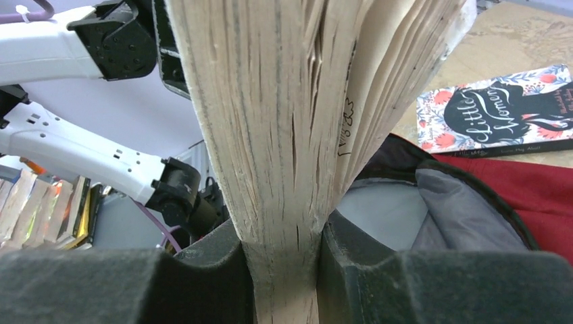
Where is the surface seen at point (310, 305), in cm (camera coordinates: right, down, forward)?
(0.7, 5.2, 11.0)

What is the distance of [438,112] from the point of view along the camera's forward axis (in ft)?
1.51

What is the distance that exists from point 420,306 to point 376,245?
0.05m

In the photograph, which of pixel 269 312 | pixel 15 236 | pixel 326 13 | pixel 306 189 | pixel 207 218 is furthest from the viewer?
pixel 15 236

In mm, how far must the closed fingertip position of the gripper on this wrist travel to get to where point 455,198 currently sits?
244

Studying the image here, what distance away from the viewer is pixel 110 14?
264 mm

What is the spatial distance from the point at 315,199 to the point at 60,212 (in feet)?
2.82

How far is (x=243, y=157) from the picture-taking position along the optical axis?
73 mm

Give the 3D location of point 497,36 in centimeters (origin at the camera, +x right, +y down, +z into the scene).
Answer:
(39.2, -25.0, 55.3)

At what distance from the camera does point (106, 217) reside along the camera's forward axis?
2.446 feet

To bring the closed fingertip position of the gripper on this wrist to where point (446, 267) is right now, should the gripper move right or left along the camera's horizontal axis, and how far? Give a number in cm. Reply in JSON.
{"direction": "right", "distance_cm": 1.9}

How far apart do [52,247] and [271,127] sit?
2.706 feet

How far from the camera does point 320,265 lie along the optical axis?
0.314 feet

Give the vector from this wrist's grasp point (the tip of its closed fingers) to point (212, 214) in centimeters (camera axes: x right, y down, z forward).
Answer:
(-14.3, 7.2, 38.4)

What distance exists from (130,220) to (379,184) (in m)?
0.58

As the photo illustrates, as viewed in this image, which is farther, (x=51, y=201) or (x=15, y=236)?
(x=51, y=201)

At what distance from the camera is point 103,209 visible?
0.78 metres

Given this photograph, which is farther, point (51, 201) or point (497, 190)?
point (51, 201)

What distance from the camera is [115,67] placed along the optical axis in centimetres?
28.5

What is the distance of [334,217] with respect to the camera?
10.3 cm

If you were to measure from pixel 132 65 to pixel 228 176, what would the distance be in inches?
10.60

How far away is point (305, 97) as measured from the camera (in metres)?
0.07

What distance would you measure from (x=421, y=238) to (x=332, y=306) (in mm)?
318

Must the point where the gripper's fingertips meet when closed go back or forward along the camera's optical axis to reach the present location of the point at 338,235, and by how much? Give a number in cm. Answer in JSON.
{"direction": "back", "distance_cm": 6.2}

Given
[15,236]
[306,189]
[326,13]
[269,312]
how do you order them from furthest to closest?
[15,236]
[269,312]
[306,189]
[326,13]

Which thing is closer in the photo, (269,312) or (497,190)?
(269,312)

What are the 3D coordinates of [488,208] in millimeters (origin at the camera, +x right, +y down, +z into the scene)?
(204, 43, 303)
